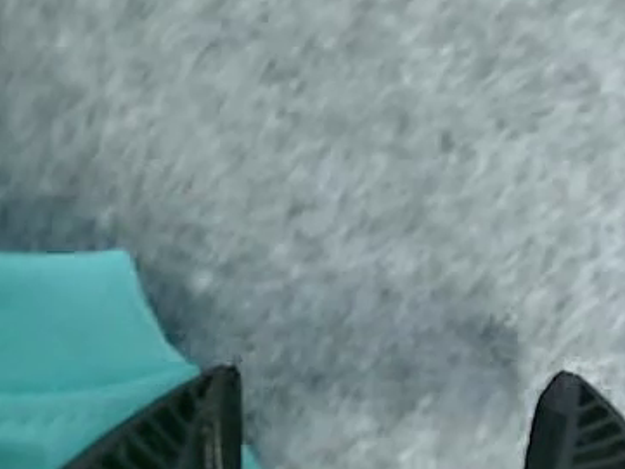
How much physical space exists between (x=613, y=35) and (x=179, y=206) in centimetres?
7.9

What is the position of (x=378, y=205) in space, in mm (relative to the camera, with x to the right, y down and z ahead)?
(11, -5, 135)

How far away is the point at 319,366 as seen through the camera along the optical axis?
0.440ft

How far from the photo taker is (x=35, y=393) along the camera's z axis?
0.126 meters

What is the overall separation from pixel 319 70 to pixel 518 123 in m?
0.035

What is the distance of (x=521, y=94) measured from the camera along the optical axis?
5.29 inches

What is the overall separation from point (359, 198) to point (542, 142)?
0.107 ft

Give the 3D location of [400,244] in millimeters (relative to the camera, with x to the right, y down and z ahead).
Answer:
(15, 2, 134)

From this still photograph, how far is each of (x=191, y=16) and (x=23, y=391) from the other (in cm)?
6.9

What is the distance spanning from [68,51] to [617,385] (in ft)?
0.360

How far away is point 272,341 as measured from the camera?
135 millimetres

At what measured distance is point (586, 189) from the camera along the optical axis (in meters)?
0.133

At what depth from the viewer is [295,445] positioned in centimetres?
13.4

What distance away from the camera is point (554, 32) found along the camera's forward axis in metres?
0.134

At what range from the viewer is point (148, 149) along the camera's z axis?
0.136 m

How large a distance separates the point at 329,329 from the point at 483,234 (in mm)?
31

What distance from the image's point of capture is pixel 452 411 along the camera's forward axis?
133 mm

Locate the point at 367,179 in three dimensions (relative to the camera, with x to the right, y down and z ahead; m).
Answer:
(0.010, -0.010, 0.135)
